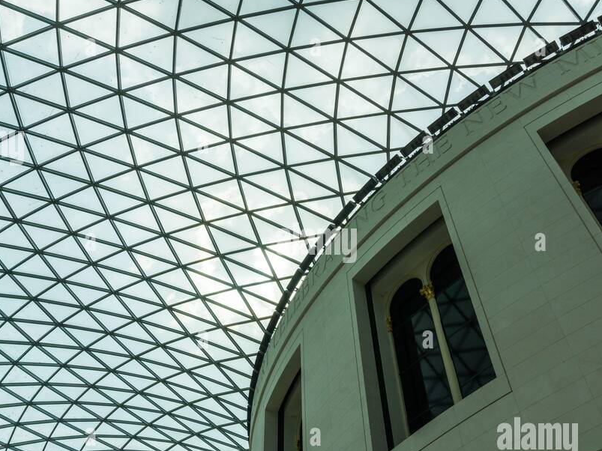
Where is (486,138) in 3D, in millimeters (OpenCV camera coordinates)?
(5432, -2512, 18323)

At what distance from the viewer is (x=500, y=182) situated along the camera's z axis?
16.6 metres

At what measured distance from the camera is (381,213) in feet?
67.2

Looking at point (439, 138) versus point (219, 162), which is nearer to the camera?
point (439, 138)

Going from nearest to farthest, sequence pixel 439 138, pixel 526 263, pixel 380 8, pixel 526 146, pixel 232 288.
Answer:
1. pixel 526 263
2. pixel 526 146
3. pixel 439 138
4. pixel 380 8
5. pixel 232 288

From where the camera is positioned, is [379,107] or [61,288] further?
[61,288]

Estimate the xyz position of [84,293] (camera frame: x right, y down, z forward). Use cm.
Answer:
(-1124, 356, 3233)

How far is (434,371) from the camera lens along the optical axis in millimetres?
16541

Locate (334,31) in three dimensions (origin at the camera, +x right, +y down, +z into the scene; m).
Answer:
(1.36, -7.66, 25.31)

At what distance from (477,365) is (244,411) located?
2417 centimetres

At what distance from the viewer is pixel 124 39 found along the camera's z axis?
25.3 m

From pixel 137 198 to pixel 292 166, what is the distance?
24.4 feet

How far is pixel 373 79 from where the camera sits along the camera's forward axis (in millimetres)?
26163

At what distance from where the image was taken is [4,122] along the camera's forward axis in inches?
1053

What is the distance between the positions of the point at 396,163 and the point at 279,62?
668 centimetres

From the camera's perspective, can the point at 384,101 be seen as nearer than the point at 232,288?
Yes

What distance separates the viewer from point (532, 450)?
36.7 ft

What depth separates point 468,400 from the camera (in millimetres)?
13463

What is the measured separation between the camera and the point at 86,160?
28.3 meters

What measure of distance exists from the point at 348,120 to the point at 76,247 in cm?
1475

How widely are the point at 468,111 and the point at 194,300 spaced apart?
16.9m

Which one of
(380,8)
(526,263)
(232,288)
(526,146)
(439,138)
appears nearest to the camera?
(526,263)

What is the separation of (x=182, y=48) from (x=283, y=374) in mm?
13598
